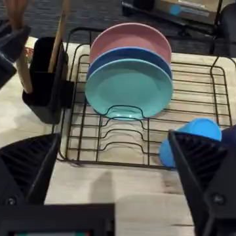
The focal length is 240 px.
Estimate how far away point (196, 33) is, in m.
1.753
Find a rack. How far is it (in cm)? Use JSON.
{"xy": [226, 86], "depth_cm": 59.2}
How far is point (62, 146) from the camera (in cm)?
51.9
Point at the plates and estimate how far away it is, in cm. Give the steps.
Location: (127, 68)
Edge pixels: (85, 89), (172, 89)
Size in the image = 172 - 85 = 87 px
Actual size ≈ 17.3 cm
Depth = focal length × actual size / size in the image = 240 × 17.3 / 87 = 47.7 cm
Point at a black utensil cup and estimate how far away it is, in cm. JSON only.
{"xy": [46, 89], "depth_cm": 50.5}
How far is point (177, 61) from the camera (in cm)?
62.3
